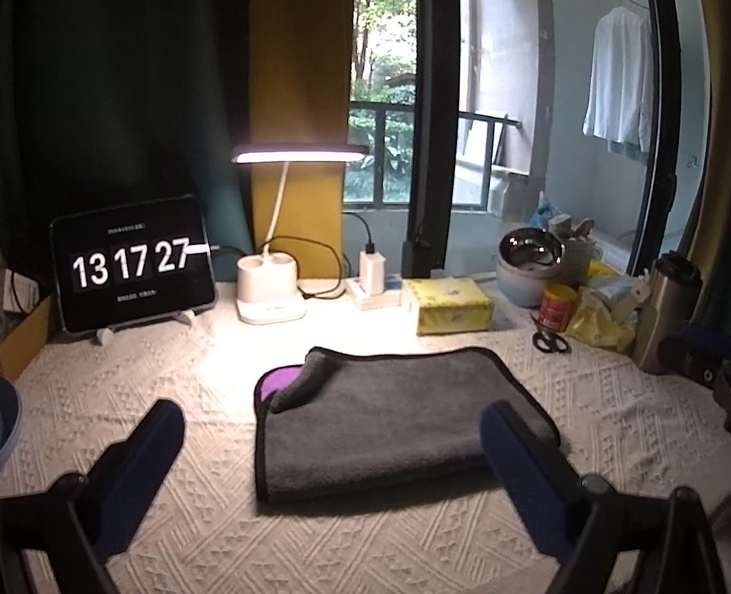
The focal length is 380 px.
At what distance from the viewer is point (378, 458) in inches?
11.99

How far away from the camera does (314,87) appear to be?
0.45 metres

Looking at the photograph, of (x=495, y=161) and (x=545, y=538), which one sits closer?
(x=545, y=538)

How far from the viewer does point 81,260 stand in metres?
0.43

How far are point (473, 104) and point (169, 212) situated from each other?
8.985ft

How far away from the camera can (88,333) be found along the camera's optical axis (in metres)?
0.43

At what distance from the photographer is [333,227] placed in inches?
22.78

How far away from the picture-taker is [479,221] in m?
2.30

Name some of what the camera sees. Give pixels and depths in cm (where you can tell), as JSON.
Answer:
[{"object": "tablet clock", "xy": [133, 268], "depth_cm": 47.6}, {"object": "purple underside", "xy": [277, 382]}, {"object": "lit desk lamp", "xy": [271, 298], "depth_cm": 56.3}, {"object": "yellow tissue box", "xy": [449, 305], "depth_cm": 51.8}, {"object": "grey towel", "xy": [393, 420], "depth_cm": 36.3}]

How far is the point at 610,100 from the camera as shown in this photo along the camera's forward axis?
143.3 cm

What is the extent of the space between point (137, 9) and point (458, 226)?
211.0 centimetres

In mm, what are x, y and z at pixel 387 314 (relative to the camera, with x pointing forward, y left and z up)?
(583, -34, -26)

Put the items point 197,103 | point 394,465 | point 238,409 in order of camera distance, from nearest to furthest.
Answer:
point 394,465 < point 238,409 < point 197,103

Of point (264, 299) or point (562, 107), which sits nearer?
point (264, 299)

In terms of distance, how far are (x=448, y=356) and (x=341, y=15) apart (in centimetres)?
48.3

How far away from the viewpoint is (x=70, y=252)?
41.9cm

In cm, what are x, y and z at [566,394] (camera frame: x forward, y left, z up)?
(41.7, -25.7, -12.1)

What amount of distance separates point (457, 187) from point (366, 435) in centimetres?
247.6
